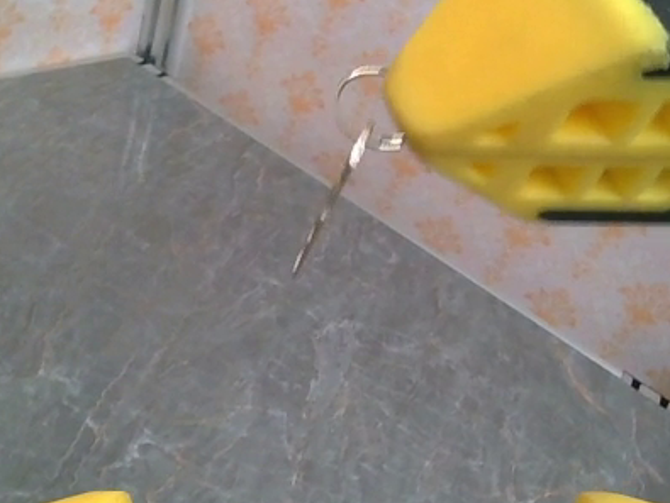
the surface at (x=489, y=188) to the surface at (x=640, y=33) straight line ... 4 cm
farther item, the surface at (x=411, y=90) vs the surface at (x=287, y=22) ... The surface at (x=287, y=22)
distance between the surface at (x=256, y=166) and the surface at (x=491, y=400) ... 32 cm
further back: the surface at (x=256, y=166) or the surface at (x=489, y=188) ... The surface at (x=256, y=166)
est. distance the surface at (x=516, y=275) to the surface at (x=287, y=22) ... 37 cm
estimated depth of the surface at (x=491, y=400) ... 51 cm
viewer distance to the surface at (x=516, y=275) ... 70 cm
